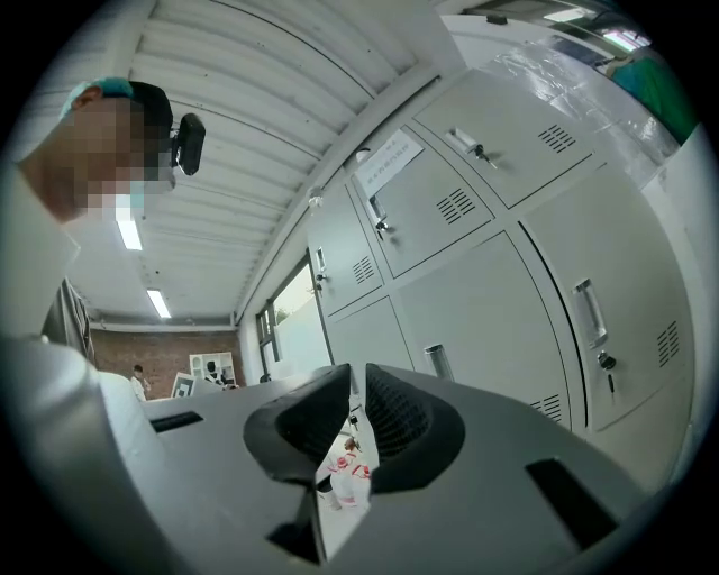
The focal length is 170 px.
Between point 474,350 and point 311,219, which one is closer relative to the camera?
point 474,350

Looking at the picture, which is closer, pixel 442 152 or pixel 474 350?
pixel 474 350

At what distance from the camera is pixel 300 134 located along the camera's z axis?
3.585 ft

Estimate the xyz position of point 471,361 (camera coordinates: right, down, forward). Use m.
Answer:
(0.215, 0.145, 0.279)

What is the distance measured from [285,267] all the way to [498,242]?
2462 millimetres

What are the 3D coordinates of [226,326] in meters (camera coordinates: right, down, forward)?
(-3.427, 1.041, 3.677)

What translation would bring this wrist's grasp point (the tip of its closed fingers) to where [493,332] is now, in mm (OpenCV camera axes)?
(251, 33, 151)

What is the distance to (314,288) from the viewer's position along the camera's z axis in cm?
193.9

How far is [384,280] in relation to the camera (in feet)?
1.44

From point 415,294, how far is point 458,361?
0.554 feet

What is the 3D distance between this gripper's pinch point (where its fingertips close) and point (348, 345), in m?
0.43

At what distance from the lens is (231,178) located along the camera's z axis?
47.23 inches

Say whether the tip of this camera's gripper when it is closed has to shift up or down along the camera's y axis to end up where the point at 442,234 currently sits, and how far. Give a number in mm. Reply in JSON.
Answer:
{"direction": "up", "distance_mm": 165}

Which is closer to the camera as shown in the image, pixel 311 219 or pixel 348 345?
pixel 348 345

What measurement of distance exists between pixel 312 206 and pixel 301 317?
1.79 m

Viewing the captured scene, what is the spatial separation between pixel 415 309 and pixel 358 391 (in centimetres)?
31.2

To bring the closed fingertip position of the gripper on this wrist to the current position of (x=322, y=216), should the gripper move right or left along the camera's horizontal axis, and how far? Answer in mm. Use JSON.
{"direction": "left", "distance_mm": 143}

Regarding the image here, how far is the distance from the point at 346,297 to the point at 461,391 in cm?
47.5

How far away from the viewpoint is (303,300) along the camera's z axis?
7.423ft

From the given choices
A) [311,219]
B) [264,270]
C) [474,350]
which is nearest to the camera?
[474,350]

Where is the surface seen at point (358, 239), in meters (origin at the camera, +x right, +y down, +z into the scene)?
(-0.002, -0.141, 0.512)

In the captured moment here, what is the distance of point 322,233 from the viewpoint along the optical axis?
2.128 feet

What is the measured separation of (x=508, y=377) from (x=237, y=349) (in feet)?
16.85

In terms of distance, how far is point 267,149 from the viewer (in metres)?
1.11

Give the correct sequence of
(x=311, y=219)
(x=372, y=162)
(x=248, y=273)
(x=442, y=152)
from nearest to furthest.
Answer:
(x=442, y=152), (x=372, y=162), (x=311, y=219), (x=248, y=273)

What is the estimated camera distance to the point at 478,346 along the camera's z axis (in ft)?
0.90

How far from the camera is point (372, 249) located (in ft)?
1.55
